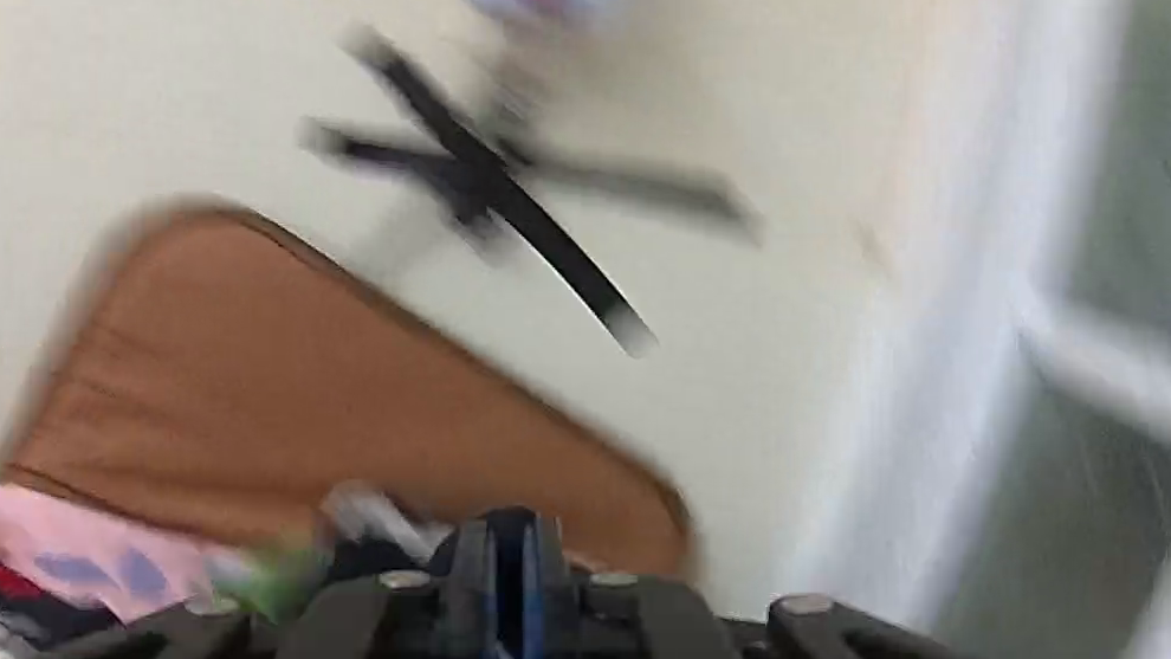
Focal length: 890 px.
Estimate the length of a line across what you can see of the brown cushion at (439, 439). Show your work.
Actual size ~ 37.6 cm
Opposite edges: (75, 331), (687, 513)
Size in pixels = sqrt((687 - 75)**2 + (513 - 331)**2) = 638 px
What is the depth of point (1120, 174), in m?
0.38
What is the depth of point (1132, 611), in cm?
32.0
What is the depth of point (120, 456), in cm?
47.9
